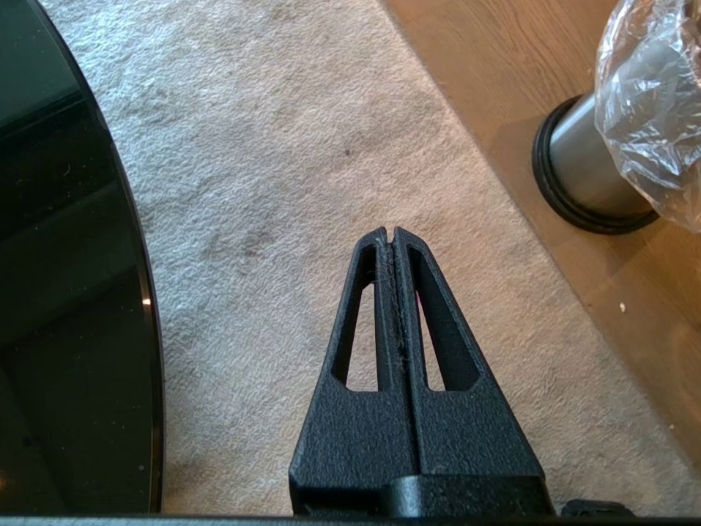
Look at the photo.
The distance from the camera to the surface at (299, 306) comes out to 688 millimeters.
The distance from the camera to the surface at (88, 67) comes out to 752 millimeters.
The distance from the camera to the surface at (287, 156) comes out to 736 millimeters.
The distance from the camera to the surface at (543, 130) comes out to 749 millimeters.
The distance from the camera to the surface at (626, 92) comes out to 491 millimeters.
